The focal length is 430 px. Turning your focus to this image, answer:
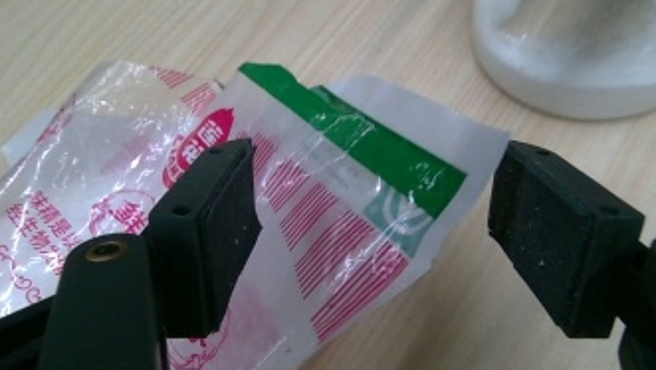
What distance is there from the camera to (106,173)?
0.129 m

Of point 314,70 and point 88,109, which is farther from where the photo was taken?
point 314,70

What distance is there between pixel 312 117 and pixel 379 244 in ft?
0.131

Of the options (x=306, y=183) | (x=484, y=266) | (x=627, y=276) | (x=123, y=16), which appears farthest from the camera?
(x=123, y=16)

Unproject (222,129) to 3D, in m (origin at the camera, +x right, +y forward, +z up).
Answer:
(-0.031, 0.127, 0.016)

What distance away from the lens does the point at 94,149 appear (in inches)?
5.14

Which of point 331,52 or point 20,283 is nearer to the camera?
point 20,283

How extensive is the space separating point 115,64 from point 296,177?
7.3cm

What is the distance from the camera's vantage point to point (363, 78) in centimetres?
16.7

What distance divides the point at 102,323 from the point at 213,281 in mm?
20

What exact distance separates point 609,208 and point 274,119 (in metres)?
0.082

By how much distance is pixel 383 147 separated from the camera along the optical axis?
4.05 inches

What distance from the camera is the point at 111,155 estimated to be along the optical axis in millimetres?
131

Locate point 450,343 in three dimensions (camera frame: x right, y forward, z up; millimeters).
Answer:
(35, 123, -45)

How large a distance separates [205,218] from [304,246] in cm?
3.7

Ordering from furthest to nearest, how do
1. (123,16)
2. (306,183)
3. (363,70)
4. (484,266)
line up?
(123,16), (363,70), (484,266), (306,183)

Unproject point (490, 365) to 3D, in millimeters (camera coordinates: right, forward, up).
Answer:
(45, 119, -50)

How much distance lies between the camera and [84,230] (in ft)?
0.404

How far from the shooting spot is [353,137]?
10.7 cm

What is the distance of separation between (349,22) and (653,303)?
0.156 m

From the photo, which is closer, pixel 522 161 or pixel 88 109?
pixel 522 161

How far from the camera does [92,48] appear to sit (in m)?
0.212

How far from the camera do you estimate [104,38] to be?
0.213 m
